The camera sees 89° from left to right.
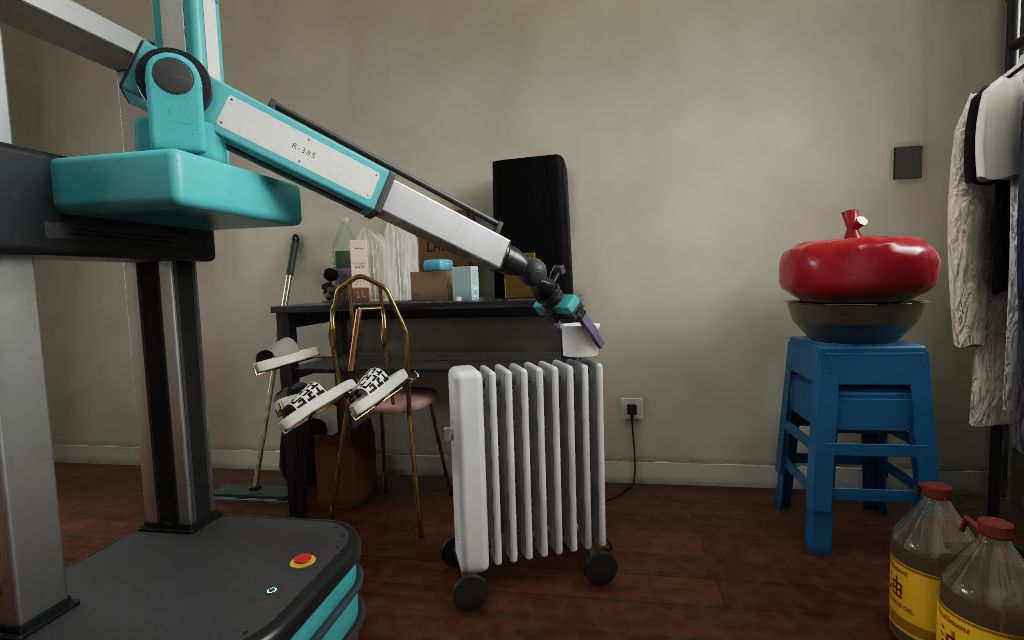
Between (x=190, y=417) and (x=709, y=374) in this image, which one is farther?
(x=709, y=374)

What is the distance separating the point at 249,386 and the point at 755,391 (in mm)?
2116

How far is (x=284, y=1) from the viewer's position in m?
2.151

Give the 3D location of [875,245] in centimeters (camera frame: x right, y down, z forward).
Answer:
(97.1, -19.9, 139.2)

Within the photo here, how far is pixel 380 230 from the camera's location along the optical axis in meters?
2.159

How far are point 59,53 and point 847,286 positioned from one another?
10.812 ft

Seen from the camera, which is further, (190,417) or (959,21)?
(959,21)

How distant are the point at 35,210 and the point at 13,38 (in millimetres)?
2457

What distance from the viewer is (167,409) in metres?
1.159

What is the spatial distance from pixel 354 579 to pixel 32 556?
0.546m

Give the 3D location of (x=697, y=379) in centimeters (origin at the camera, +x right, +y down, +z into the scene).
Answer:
(70.7, 22.7, 198.6)

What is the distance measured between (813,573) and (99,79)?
331.9 centimetres

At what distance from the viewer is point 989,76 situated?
5.719ft

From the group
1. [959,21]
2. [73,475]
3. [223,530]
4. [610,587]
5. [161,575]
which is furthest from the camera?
[73,475]

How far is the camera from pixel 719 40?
187.8 cm

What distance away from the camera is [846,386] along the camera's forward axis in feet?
4.930

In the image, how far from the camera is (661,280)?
1.980 metres

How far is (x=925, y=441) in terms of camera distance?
1.434m

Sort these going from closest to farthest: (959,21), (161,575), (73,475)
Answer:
1. (161,575)
2. (959,21)
3. (73,475)

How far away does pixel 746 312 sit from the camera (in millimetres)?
1936

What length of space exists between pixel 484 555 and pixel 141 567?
2.428 feet

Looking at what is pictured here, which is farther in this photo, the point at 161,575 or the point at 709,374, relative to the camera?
the point at 709,374

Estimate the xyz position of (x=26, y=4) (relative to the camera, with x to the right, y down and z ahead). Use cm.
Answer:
(-80.1, -52.1, 86.0)
